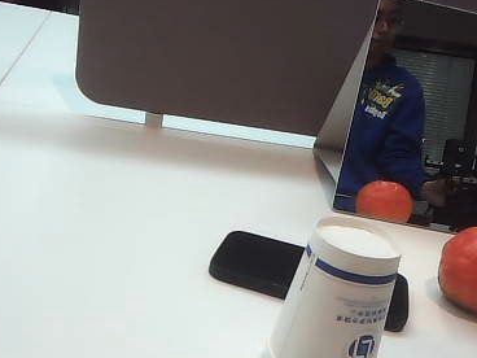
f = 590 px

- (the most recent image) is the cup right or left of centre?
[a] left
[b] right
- [b] right
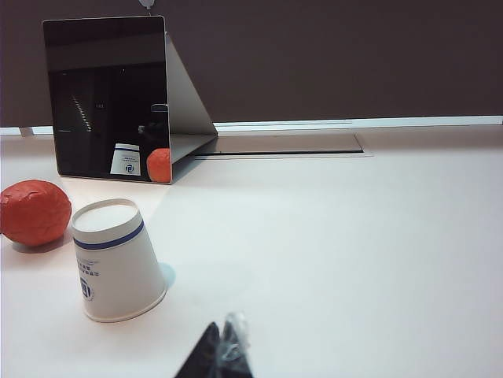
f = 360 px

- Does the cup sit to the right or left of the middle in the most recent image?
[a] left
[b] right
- [a] left
